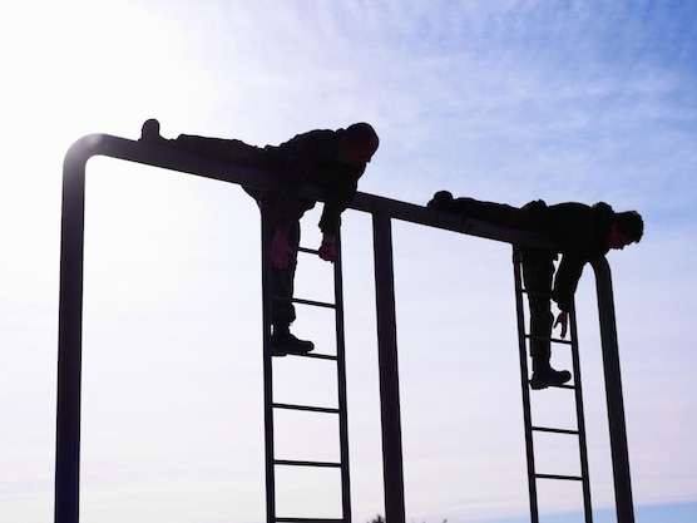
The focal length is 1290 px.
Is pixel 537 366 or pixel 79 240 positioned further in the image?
pixel 537 366

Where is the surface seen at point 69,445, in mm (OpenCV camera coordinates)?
(-1412, 933, 6509)

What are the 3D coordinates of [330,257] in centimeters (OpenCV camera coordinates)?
(-11, -2, 808)

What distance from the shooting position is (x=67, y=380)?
6.57 meters

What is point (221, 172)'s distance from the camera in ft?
25.4

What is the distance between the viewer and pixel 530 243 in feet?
31.4

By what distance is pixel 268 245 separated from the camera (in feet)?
26.0

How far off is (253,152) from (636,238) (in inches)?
134

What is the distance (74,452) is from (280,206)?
2.12 meters

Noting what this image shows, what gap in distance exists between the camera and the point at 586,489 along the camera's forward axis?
9.35m

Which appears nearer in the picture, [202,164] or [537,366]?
[202,164]

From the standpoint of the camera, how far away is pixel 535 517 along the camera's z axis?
8.87 meters

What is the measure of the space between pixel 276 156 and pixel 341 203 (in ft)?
1.68

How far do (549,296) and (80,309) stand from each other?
416 centimetres

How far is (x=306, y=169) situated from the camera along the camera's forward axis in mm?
7946

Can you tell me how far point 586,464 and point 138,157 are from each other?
4.12 meters

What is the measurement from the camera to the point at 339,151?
8.12 meters

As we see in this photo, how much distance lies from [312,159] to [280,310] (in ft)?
3.14

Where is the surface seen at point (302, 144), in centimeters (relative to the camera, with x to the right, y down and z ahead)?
(-29, -73, 805)

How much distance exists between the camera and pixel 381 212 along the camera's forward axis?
8.52 metres
